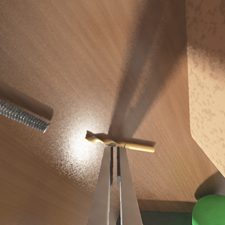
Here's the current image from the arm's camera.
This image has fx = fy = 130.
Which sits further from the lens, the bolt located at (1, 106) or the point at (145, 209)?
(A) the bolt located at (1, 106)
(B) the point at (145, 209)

B

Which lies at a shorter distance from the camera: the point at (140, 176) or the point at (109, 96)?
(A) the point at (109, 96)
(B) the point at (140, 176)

A

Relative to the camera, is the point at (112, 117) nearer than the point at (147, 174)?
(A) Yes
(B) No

A

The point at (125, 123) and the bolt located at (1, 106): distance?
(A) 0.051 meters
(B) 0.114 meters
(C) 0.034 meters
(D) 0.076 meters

D

